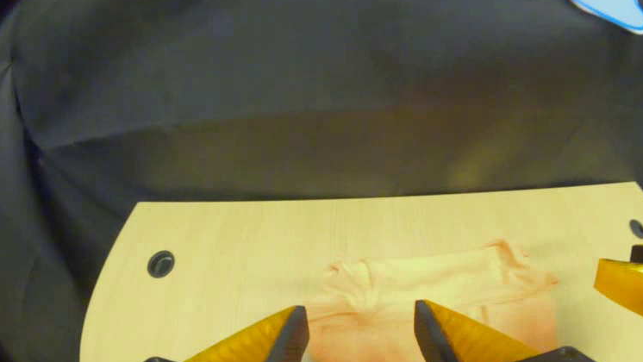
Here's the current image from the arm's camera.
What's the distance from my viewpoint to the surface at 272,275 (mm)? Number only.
378
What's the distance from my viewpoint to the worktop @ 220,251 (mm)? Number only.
416
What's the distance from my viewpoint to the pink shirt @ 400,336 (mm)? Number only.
270
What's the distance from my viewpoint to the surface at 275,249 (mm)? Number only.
409
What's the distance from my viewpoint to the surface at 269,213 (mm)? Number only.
456
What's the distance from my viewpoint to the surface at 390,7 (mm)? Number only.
245
